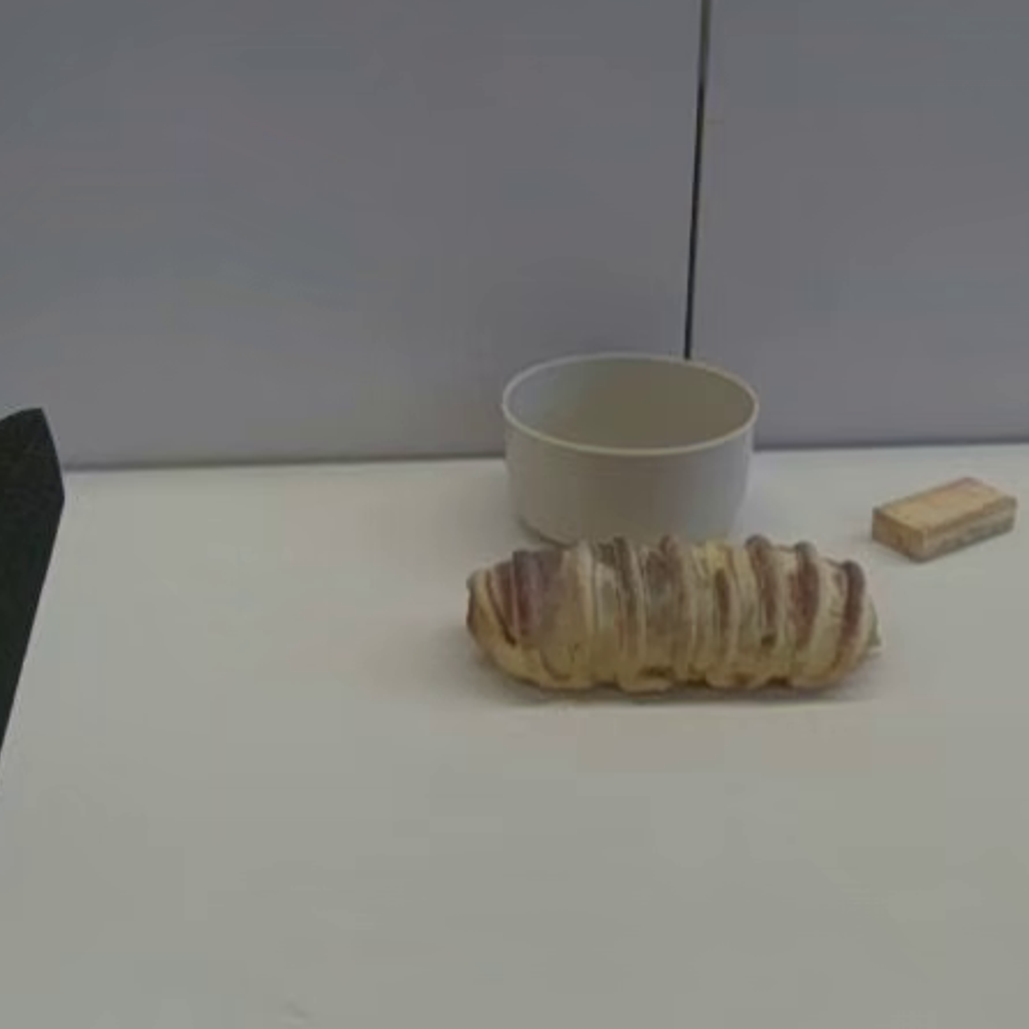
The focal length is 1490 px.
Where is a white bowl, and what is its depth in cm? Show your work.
Position in the image: (672, 407)
Opposite edges: (507, 448), (751, 444)
Apparent size = sqrt((751 - 507)^2 + (448 - 444)^2) = 244 px
Actual size: about 10.2 cm
Distance from the camera = focal length * actual size / apparent size = 1490 * 10.2 / 244 = 62.3 cm
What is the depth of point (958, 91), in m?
0.670
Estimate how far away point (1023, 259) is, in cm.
71.2
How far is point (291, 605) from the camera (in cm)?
61.1
